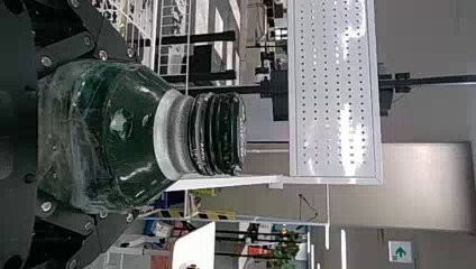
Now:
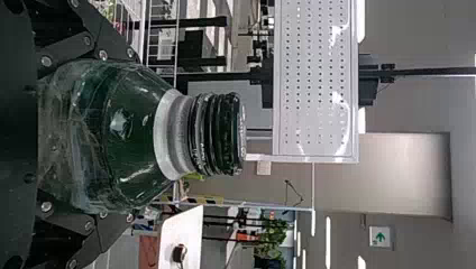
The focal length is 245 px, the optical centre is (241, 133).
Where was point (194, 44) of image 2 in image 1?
[203, 58]
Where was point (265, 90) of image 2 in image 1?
[276, 103]
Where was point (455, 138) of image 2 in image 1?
out of view
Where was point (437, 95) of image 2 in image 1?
[454, 103]
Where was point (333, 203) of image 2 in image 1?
[350, 218]
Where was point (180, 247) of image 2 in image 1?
[192, 267]
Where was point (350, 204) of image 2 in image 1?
[367, 218]
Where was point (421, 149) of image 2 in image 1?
[441, 160]
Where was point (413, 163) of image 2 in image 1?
[433, 174]
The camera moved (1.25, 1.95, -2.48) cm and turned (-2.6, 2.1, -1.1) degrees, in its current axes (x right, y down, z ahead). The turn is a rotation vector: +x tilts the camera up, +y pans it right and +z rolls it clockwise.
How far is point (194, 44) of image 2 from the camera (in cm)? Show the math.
Same point in image 1: (203, 58)
Lens distortion: small
Without the rotation = (203, 58) rotated by (2.6, -2.1, 1.1) degrees = (195, 44)
Disparity in x = 195 - 194 = 1 px, too small to triangulate
Depth ≈ 226.7 cm
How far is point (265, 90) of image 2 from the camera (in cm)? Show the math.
Same point in image 1: (276, 103)
Lens distortion: small
Without the rotation = (276, 103) rotated by (2.6, -2.1, 1.1) degrees = (268, 92)
Disparity in x = 268 - 265 = 3 px, too small to triangulate
Depth ≈ 153.1 cm
